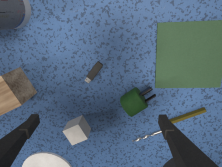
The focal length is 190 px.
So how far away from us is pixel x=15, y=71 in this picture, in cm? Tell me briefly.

Judging by eye, pixel x=15, y=71 is 25.6 centimetres from the camera.

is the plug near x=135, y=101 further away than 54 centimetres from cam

no

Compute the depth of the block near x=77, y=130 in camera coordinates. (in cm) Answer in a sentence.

The distance from the camera to the block near x=77, y=130 is 26.7 centimetres.

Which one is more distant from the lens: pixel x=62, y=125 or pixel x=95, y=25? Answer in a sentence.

Between pixel x=62, y=125 and pixel x=95, y=25, the greater distance from the camera belongs to pixel x=62, y=125.

